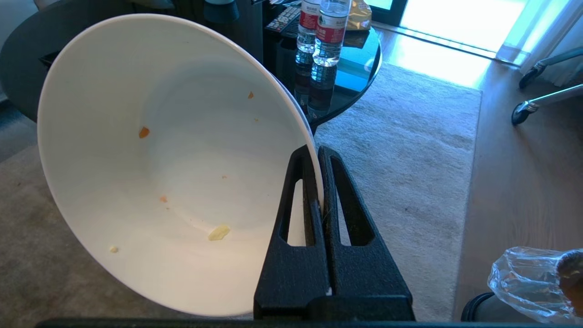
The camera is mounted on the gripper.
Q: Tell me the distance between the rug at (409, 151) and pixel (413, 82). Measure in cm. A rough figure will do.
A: ~53 centimeters.
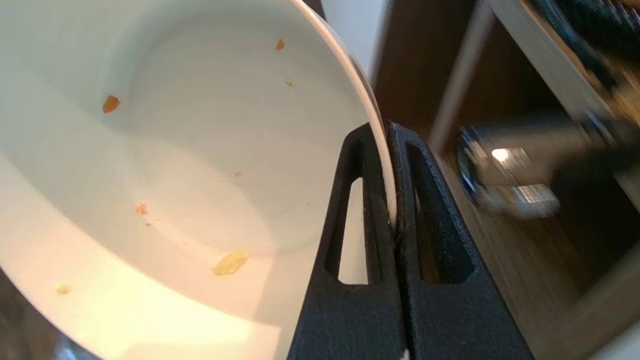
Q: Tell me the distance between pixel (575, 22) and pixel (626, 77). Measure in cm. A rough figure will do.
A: ~4 centimeters.
